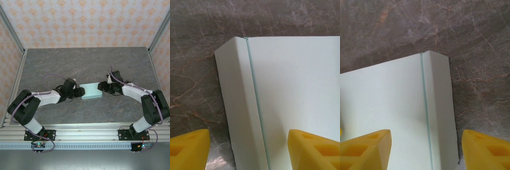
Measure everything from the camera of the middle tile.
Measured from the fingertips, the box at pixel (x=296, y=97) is 0.045m away.
